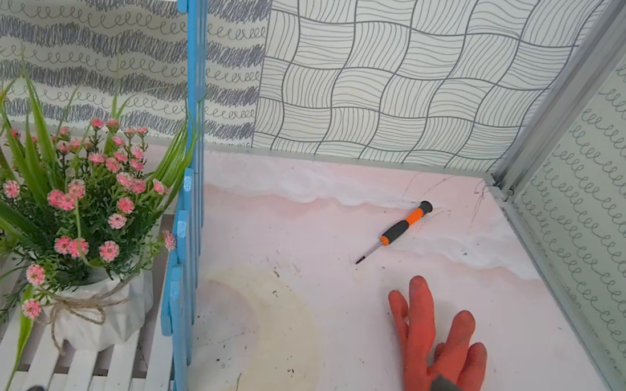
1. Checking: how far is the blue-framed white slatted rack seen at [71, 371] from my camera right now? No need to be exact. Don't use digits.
two hundred seventy-eight millimetres
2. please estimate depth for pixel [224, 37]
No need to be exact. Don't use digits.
four hundred sixty-seven millimetres
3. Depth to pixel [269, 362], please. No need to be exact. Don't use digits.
three hundred fifty millimetres
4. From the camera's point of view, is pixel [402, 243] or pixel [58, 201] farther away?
pixel [402, 243]
